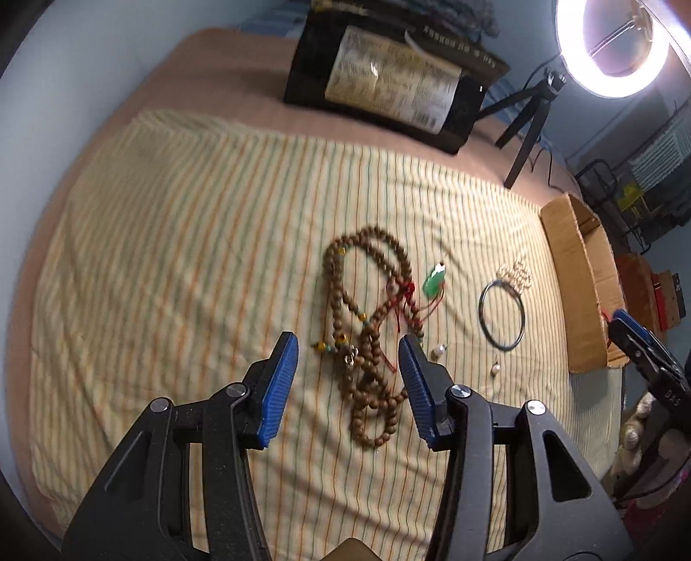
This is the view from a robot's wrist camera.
Which object has the greater depth, the striped yellow cloth at <194, 242> or point <328, 186>?
Point <328, 186>.
Which object has the greater depth, point <197, 298> or point <485, 378>?
Point <485, 378>.
Which object has the greater depth, point <246, 159> or point <477, 144>?
Point <477, 144>.
Range to point <261, 160>?
Around 0.207 meters.
the camera and point <307, 256> more than 0.37 meters apart? True or false?
False.
What is the direct line distance between the striped yellow cloth at <194, 242> and point <485, 378>?
Around 0.257 meters.
Distance between point <261, 160> and point <197, 298> please
Around 0.127 meters.
